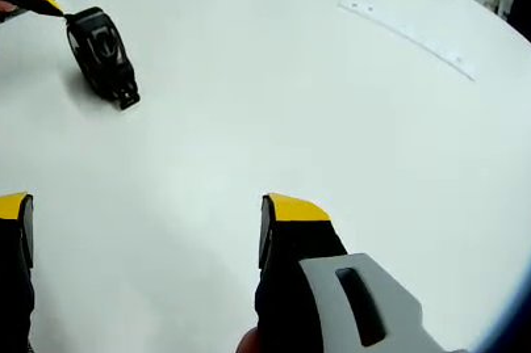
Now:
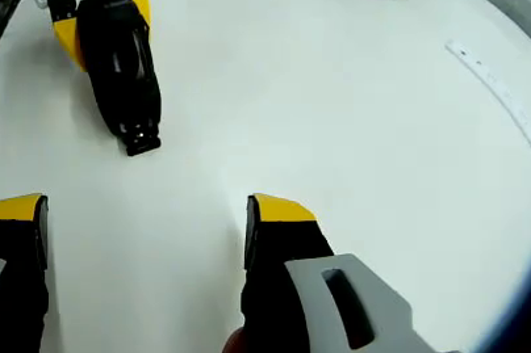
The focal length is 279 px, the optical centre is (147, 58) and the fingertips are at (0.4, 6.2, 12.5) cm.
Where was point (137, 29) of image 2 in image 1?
[112, 28]
